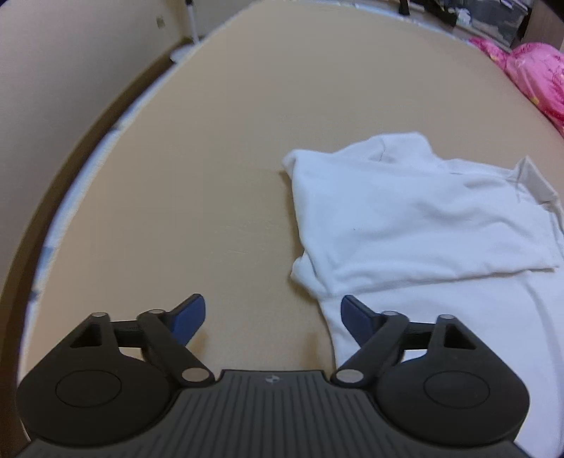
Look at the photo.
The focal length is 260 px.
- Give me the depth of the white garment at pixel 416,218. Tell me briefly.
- 221 mm from the camera.
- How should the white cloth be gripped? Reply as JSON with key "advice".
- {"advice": "Pinch a raised fold or edge gently, then lift slowly so it doesn't snag."}
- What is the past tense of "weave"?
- Wove
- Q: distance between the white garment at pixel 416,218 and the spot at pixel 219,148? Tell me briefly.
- About 242 mm apart.
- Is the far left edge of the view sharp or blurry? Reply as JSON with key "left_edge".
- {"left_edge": "blurry"}
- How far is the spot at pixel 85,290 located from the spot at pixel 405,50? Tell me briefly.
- 871 mm
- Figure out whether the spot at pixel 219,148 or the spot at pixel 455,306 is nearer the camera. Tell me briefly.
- The spot at pixel 455,306 is the nearer one.
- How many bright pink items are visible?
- One
